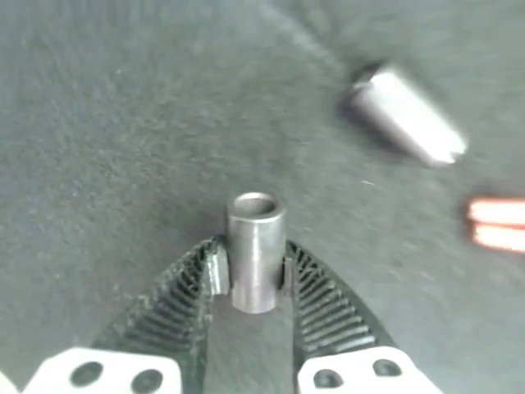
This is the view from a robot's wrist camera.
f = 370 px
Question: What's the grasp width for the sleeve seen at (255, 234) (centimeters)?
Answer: 1.8 centimeters

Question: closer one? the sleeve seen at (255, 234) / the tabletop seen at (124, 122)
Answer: the sleeve

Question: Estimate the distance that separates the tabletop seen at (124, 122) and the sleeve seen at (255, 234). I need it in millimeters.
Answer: 72 millimeters

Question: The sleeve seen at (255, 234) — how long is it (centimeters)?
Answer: 4.1 centimeters

